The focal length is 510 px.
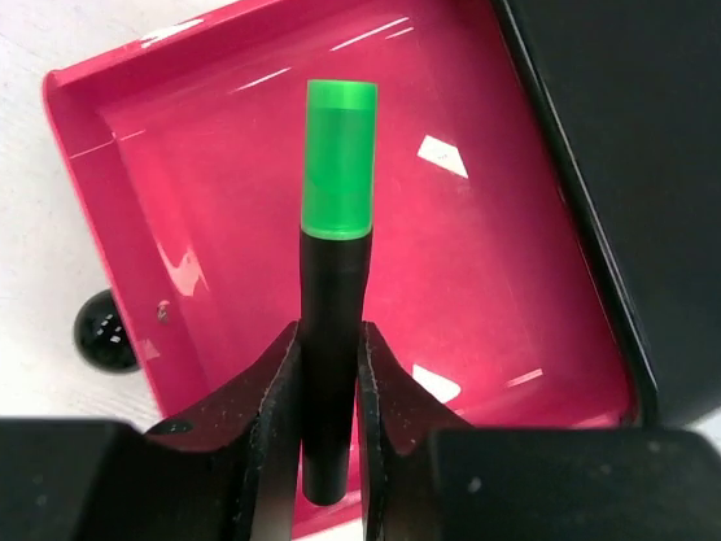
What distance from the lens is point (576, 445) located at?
3.3cm

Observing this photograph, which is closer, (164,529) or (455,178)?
(164,529)

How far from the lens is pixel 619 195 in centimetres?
14.7

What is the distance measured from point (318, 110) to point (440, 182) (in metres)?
0.101

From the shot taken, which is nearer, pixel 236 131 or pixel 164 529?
pixel 164 529

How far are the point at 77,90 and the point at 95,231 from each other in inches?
2.02

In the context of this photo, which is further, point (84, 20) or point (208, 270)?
point (84, 20)

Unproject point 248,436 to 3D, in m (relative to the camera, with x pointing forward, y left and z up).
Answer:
(0.068, 0.015, -0.022)

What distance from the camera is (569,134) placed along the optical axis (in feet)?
0.475

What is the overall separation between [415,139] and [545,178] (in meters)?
0.049

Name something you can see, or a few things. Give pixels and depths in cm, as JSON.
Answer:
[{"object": "black box", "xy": [652, 152], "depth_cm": 15.1}, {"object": "green cap", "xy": [337, 157], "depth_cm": 10.1}]

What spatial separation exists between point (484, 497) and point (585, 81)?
14.6cm

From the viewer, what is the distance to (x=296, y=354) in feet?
0.375

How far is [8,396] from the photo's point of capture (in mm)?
266

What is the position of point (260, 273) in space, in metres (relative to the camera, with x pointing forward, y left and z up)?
(0.189, 0.037, -0.001)

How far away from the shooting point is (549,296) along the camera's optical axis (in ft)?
0.613

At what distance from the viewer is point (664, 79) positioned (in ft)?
0.505

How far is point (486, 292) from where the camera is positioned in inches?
7.67
